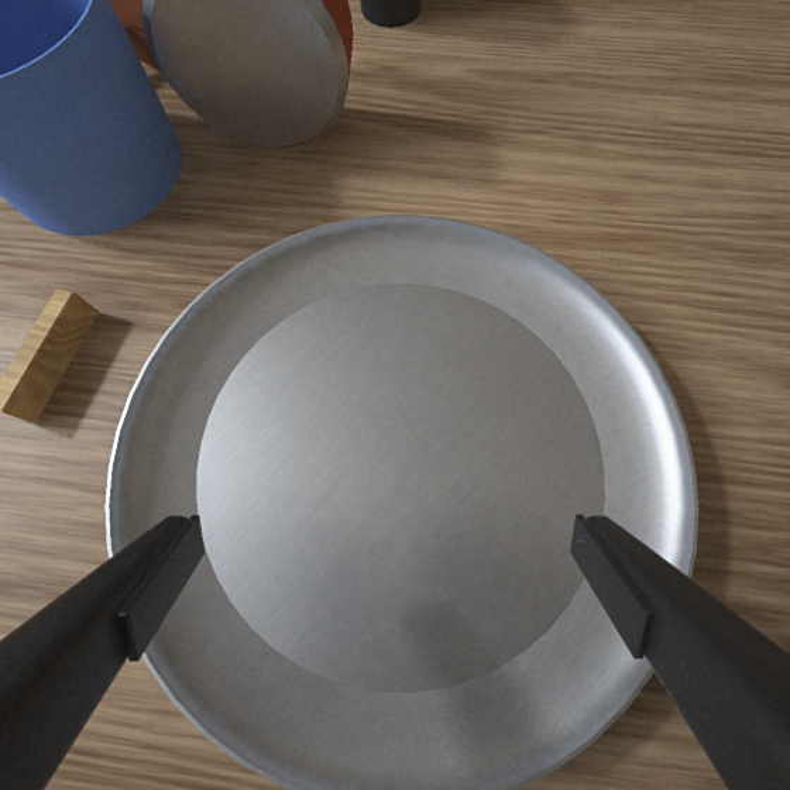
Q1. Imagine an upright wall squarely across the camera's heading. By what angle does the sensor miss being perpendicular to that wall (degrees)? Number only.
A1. 19

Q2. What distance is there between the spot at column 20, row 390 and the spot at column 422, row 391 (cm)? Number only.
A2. 16.0

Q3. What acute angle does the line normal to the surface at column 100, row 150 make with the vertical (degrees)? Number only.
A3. 88

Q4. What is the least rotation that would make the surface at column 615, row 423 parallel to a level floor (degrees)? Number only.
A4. 18

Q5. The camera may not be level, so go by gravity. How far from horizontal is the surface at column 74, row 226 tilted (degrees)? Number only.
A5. 87

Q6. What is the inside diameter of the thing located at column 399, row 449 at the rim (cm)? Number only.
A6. 21.1

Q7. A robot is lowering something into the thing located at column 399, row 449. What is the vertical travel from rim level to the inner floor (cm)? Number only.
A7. 1.5

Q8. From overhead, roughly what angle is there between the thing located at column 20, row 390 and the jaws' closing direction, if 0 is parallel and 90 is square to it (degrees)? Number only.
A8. 74

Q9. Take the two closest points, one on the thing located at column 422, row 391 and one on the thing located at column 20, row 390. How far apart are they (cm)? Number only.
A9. 4.4

